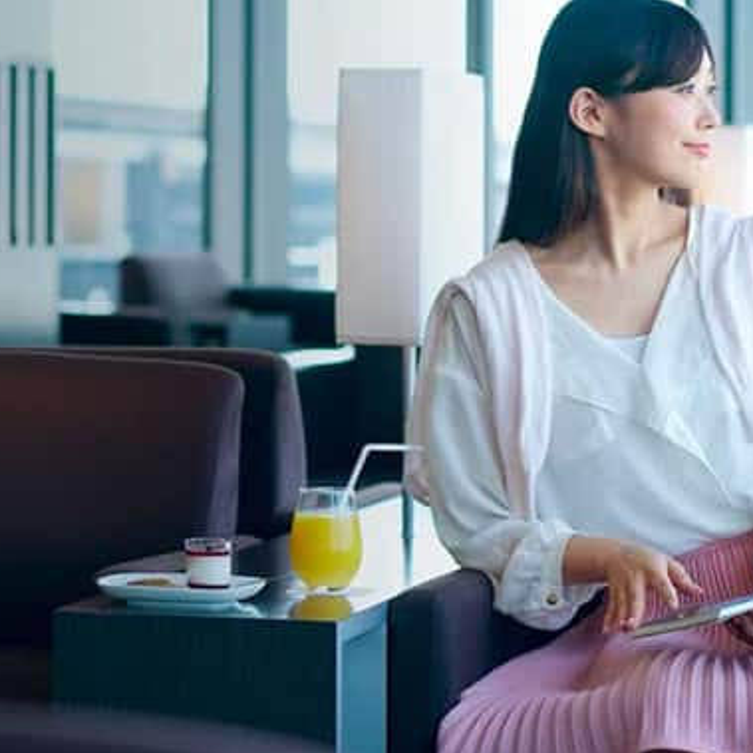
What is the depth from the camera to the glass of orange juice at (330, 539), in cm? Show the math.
Opposite edges: (325, 487), (325, 591)
Real size across the view ≈ 10.9 cm
Apparent size = 591 - 487 = 104 px
Focal length ≈ 2220 px
Distance from the camera = focal length · real size / apparent size = 2220 · 10.9 / 104 = 232.7 cm
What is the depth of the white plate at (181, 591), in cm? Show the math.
Opposite edges: (97, 587), (263, 591)
Real size across the view ≈ 16.6 cm
Apparent size = √((263 - 97)² + (591 - 587)²) = 166 px
Distance from the camera = focal length · real size / apparent size = 2220 · 16.6 / 166 = 222.0 cm
